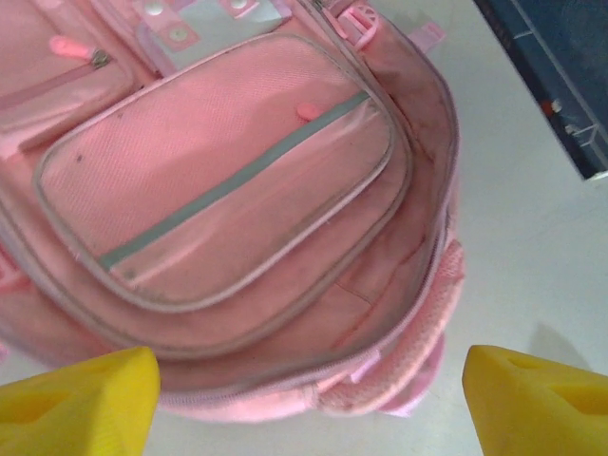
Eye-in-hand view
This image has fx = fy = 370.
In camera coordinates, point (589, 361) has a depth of 29.4 cm.
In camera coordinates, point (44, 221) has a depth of 20.8 cm.
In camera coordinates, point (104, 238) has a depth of 20.4 cm.
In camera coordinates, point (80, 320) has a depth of 19.4 cm.
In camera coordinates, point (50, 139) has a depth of 23.1 cm.
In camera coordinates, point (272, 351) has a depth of 20.9 cm.
